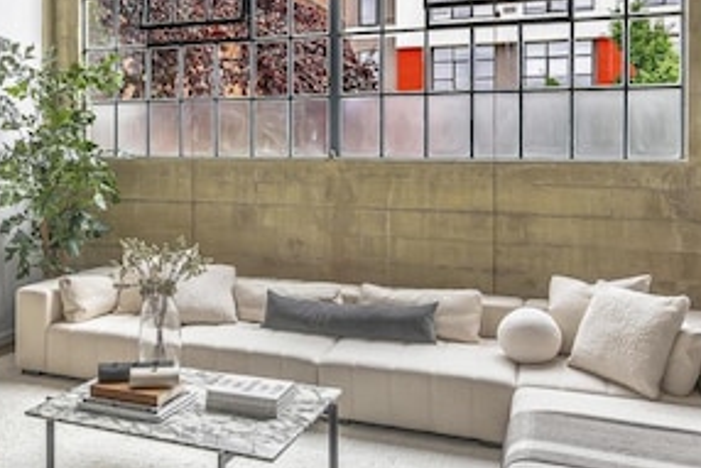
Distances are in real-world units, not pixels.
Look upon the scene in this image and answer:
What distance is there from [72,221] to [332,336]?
2.23 m

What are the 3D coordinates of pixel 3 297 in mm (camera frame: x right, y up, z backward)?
(-2769, -513, -5416)

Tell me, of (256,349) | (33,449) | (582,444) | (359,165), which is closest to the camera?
(582,444)

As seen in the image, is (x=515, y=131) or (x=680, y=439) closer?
(x=680, y=439)

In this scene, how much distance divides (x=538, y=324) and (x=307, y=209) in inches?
73.8

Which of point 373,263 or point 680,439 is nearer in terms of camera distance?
point 680,439

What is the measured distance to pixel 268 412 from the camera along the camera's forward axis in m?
3.08

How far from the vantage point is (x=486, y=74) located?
4.91m

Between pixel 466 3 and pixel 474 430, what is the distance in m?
2.70

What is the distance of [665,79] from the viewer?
4625mm

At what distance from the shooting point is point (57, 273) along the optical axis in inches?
212

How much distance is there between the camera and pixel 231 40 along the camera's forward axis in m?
5.30

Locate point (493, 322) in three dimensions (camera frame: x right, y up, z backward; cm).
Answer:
(82, -50, -455)

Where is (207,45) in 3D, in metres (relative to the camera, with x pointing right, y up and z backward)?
(-1.14, 1.49, -5.39)

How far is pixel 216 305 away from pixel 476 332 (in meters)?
1.63

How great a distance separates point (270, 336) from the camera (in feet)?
14.5

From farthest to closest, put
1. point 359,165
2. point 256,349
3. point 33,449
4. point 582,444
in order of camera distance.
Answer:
point 359,165, point 256,349, point 33,449, point 582,444

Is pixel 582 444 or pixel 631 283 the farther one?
pixel 631 283

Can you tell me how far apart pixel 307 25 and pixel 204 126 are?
44.7 inches

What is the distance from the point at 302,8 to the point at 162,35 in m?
1.18

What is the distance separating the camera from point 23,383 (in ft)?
14.9

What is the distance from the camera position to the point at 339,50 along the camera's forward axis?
5.16 meters

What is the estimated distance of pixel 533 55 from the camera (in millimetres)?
4829
